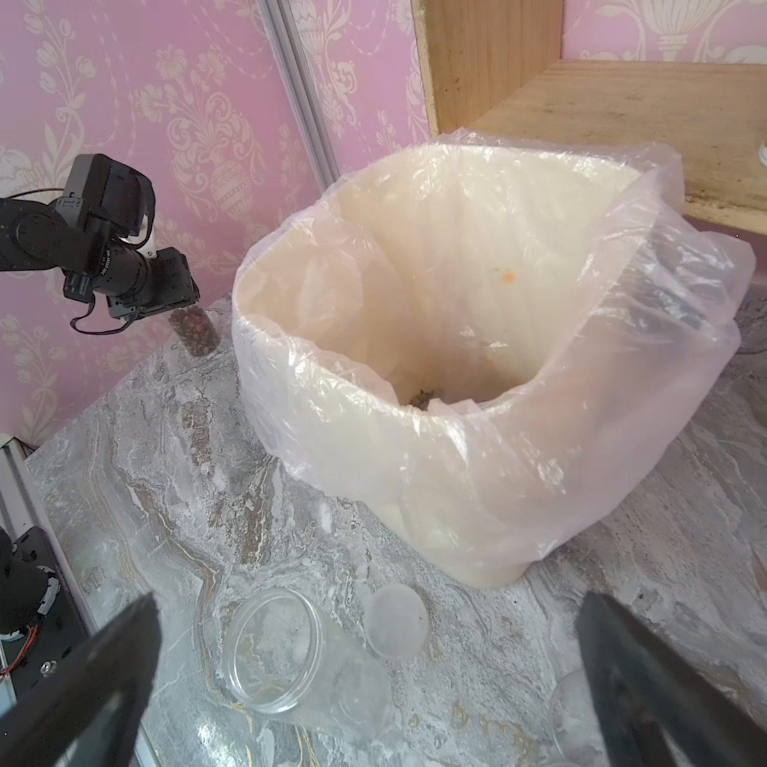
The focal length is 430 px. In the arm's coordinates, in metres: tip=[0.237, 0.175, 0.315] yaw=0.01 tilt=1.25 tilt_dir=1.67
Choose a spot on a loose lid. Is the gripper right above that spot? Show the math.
Loose lid: at (394, 620)
Going straight down, the gripper lands at: (471, 764)
Offset right in the image ≈ -0.051 m
Offset up in the image ≈ 0.090 m
Image right, in the arm's axes = (cos(yaw), sin(yaw)) = (cos(0.01), sin(0.01)) = (1.000, 0.010)
Image up, in the arm's axes = (-sin(yaw), cos(yaw)) = (-0.010, 1.000)
Move = offset right · image right + offset up · image up = -0.051 · (1.000, 0.010) + 0.090 · (-0.010, 1.000) = (-0.052, 0.089) m
Goal = tip + move = (0.237, 0.175) + (-0.052, 0.089) = (0.185, 0.264) m
Length of the move = √((-0.052)² + 0.089²) = 0.103 m
Lined up (within 0.02 m)? 0.103 ≥ 0.02, so no
